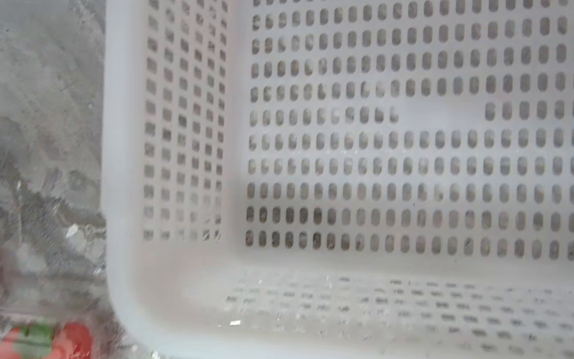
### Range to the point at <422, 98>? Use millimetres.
289

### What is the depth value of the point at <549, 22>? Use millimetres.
282

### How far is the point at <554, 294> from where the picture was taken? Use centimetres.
26

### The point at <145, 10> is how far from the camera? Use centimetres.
21

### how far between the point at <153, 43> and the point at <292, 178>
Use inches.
5

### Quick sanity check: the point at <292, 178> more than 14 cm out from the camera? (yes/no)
yes

